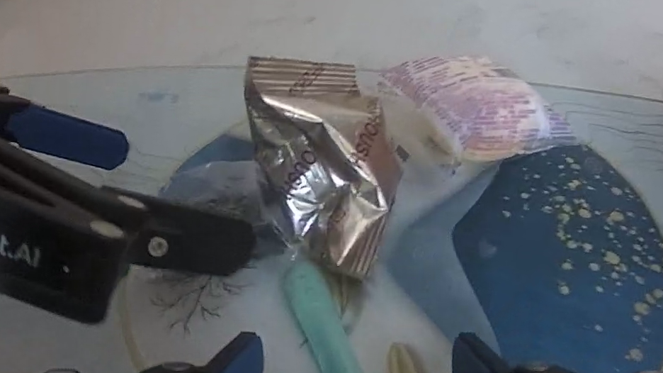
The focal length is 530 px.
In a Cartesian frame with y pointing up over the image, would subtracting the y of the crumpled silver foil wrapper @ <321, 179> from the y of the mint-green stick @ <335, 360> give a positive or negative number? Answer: negative
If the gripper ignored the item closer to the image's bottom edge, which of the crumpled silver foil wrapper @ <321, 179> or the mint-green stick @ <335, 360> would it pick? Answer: the crumpled silver foil wrapper
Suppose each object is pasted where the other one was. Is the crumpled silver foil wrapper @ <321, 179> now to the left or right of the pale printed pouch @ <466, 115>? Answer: right
